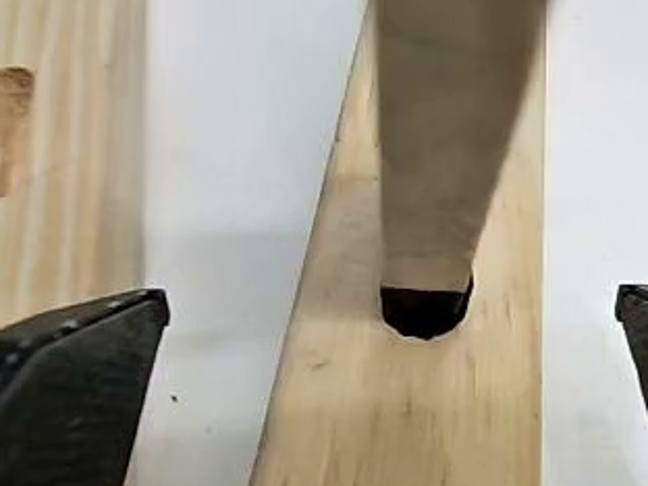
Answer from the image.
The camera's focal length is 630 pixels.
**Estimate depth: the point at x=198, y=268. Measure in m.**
approximately 0.128 m

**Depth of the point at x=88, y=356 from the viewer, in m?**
approximately 0.080 m

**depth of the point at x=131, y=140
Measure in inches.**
approximately 5.6 in

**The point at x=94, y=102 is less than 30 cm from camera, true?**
yes

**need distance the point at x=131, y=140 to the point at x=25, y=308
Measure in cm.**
approximately 4.5 cm

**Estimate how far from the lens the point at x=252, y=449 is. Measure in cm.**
approximately 10.8 cm

